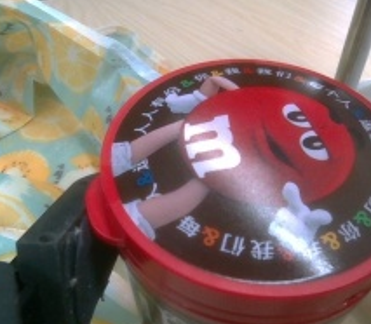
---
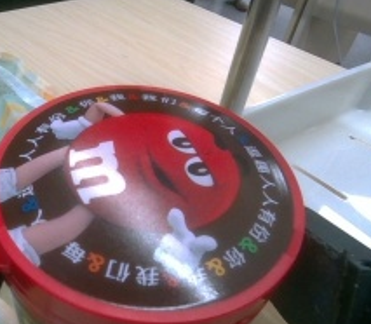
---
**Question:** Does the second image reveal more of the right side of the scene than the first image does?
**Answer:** yes

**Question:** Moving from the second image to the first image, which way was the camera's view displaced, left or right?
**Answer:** left

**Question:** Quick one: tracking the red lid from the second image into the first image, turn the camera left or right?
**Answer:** right

